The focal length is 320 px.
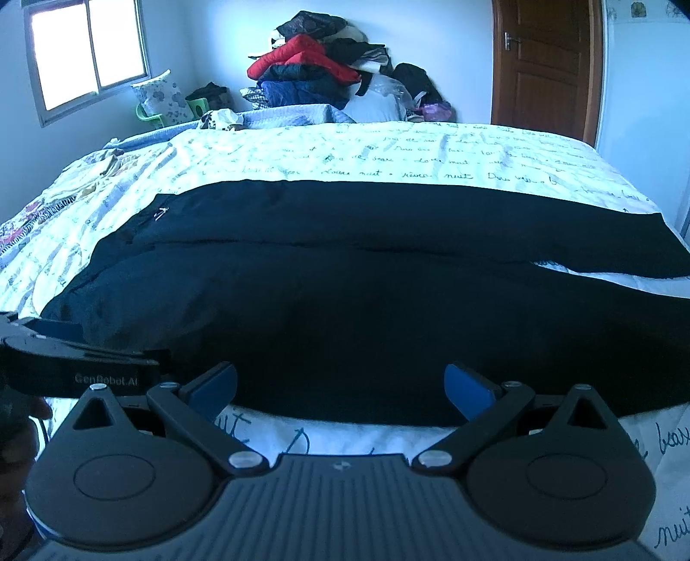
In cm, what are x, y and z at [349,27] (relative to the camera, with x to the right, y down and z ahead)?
(2.8, -203.6, 186.1)

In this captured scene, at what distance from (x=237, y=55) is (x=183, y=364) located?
2955 millimetres

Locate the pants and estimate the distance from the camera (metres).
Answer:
(367, 302), 0.244 metres

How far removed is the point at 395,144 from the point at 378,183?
0.235 m

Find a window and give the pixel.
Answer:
[86,52]

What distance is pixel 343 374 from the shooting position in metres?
0.202

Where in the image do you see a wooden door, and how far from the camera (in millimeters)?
(543,64), 1590 millimeters

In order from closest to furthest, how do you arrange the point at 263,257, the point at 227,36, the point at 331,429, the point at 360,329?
1. the point at 331,429
2. the point at 360,329
3. the point at 263,257
4. the point at 227,36

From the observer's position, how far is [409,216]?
33.3cm

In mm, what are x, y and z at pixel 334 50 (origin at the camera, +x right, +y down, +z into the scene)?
(-77, -1720, 1825)

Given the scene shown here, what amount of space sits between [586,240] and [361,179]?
0.319 m

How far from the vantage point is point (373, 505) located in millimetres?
45

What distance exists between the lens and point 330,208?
35.8 centimetres

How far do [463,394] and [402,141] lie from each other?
60.8 centimetres

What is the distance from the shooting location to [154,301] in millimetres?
256

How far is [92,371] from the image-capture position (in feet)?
0.410

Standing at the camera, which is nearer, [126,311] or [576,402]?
[576,402]

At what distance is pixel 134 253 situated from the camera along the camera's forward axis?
331mm

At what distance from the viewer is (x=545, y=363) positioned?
7.41 inches

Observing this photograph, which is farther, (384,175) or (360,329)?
(384,175)
